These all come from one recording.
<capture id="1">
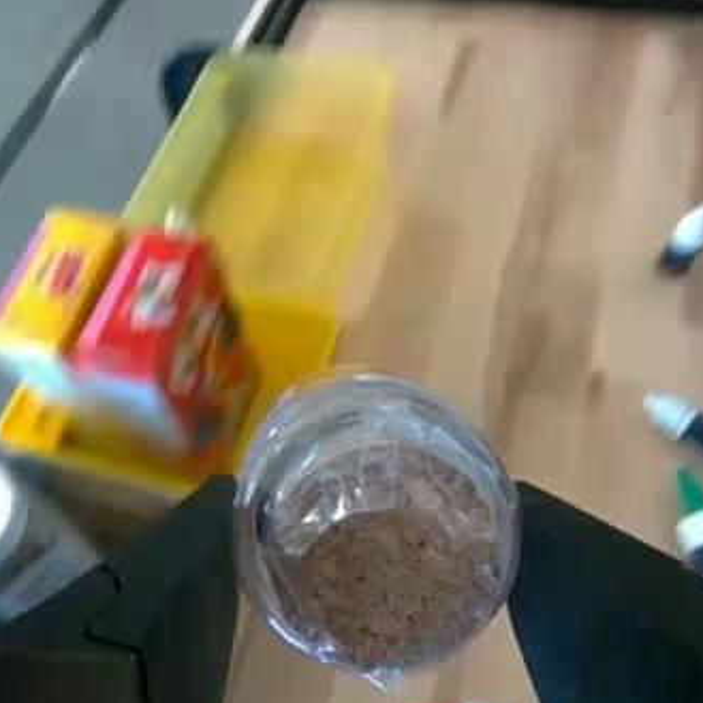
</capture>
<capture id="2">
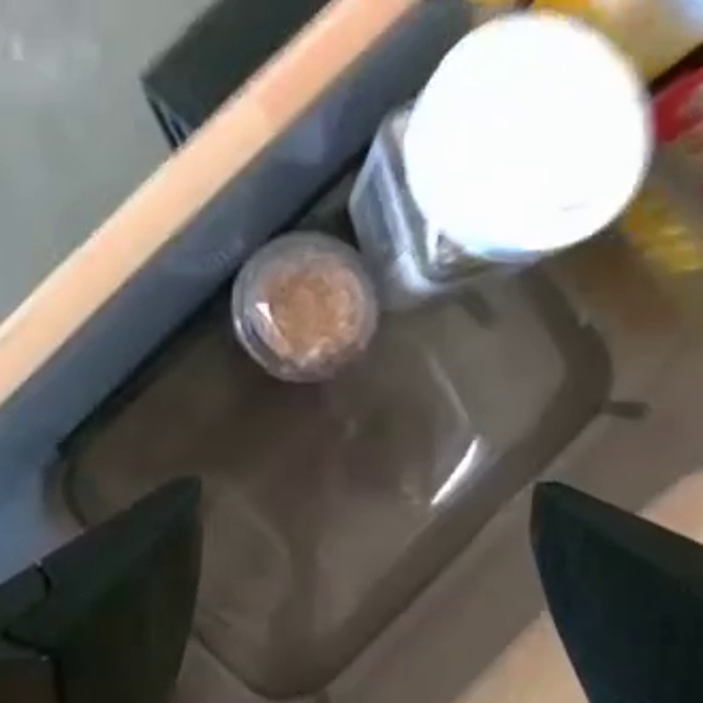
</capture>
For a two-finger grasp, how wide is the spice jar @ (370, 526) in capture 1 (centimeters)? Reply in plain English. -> I'd estimate 3.9 cm.
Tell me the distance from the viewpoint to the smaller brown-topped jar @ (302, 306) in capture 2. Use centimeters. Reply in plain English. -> Somewhere near 17.7 cm.
